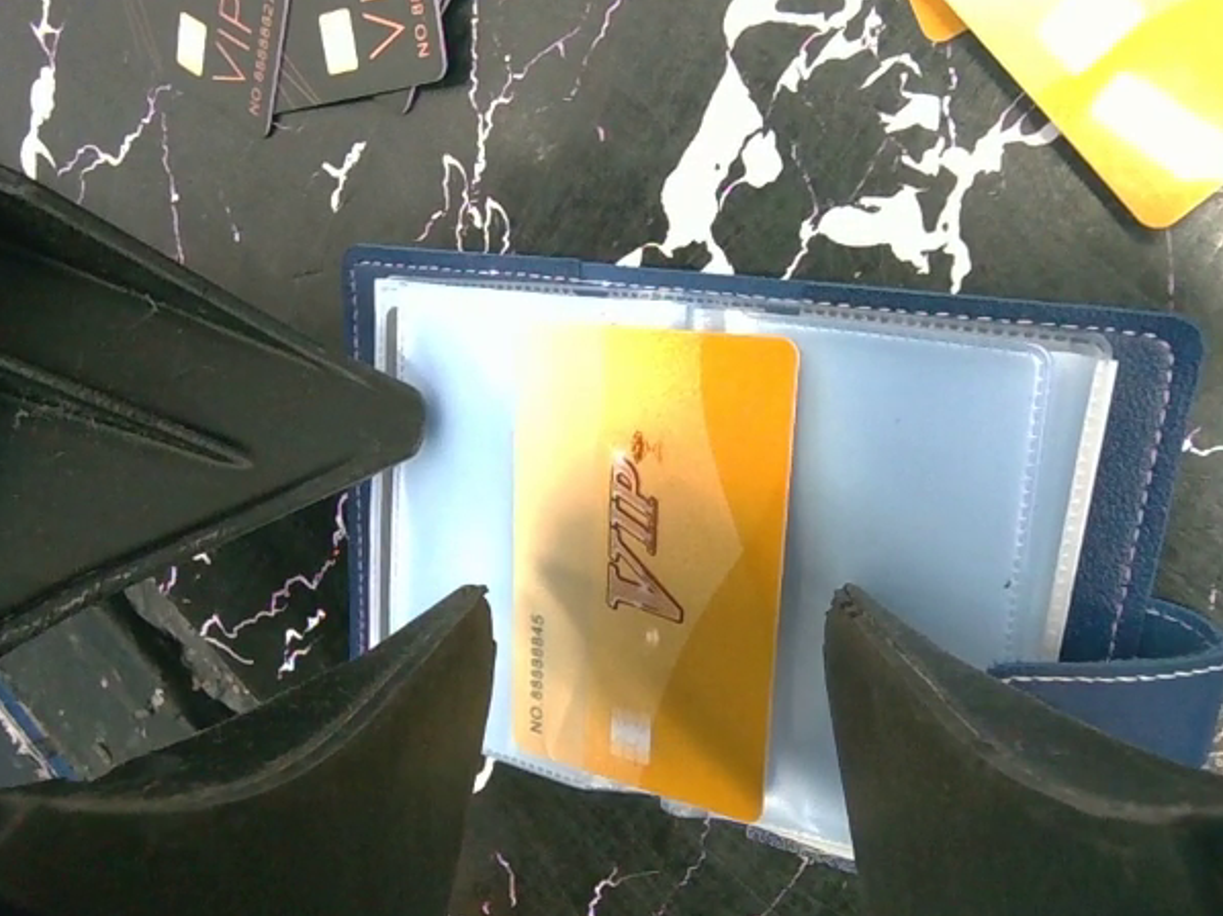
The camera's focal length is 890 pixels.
1. If the photo were read like a map with north at the top, which of the orange credit card at 657,407 or the black card marked VIP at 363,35 would be further north?
the black card marked VIP
2. If the orange credit card at 657,407 and the black card marked VIP exchange spots in this image, where does the black card marked VIP sit relative to the orange credit card at 657,407, right or left?
right
3. Would the centre of the photo get closer to the black card marked VIP if the black card marked VIP were nudged slightly rightward?
yes
